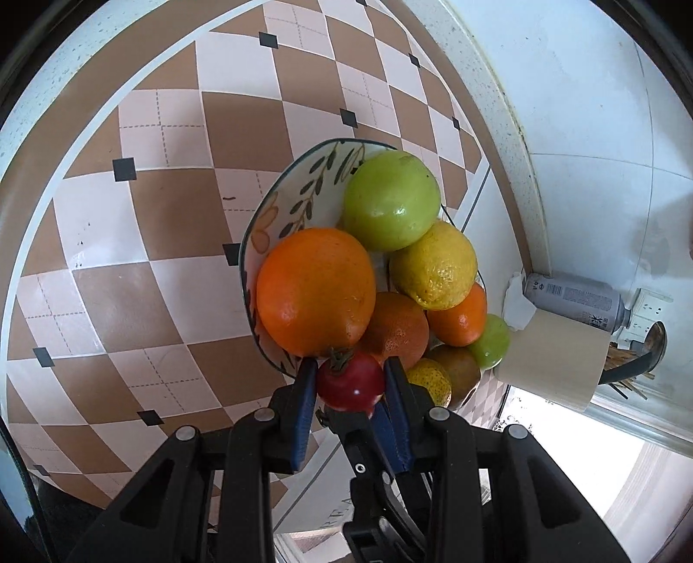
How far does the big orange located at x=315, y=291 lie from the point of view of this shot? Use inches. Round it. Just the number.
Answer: 4
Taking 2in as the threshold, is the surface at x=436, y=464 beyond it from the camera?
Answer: Yep.
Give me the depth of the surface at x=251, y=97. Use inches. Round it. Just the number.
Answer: 5
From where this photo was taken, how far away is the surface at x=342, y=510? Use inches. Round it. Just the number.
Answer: 10
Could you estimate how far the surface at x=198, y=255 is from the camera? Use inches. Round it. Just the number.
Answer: 5
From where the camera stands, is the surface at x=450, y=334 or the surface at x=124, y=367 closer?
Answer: surface at x=124, y=367
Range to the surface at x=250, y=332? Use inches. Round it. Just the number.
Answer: 6
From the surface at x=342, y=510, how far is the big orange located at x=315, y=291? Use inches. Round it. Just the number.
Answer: 13
